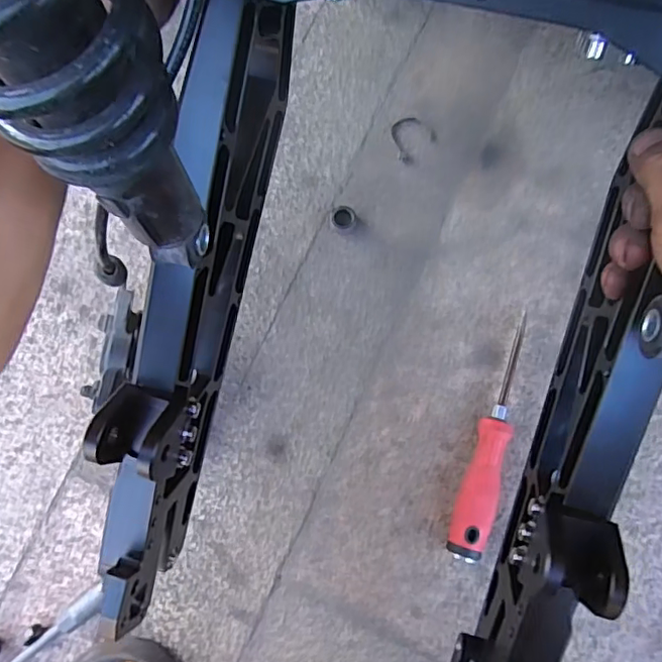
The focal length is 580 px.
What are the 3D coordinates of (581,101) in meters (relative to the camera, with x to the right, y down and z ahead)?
(0.238, -0.218, 0.548)

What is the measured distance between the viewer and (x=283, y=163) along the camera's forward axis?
54.3 cm

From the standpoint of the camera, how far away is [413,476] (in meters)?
0.492

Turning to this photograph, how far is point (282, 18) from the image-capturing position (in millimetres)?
323

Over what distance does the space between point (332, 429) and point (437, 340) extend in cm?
12.1

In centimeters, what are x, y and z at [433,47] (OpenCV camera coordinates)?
(9.9, -27.5, 56.1)

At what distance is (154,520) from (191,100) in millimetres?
232

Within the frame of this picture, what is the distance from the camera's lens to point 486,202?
0.531 metres

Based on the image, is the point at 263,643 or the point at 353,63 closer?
the point at 263,643

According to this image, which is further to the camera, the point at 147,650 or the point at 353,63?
the point at 353,63

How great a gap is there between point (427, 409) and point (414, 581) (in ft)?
0.465

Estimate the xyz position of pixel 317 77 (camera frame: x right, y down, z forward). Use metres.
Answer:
(-0.013, -0.245, 0.557)

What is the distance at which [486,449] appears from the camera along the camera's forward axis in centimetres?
47.5

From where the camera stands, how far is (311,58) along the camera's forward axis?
561 millimetres

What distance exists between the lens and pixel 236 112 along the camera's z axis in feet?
0.983

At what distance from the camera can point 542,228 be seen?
1.728 feet

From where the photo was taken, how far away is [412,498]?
0.490 m

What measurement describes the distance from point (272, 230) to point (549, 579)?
1.219 feet

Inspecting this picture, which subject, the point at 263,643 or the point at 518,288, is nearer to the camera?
the point at 263,643

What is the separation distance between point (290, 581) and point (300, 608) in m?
0.022

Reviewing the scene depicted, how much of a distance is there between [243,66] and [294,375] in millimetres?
279
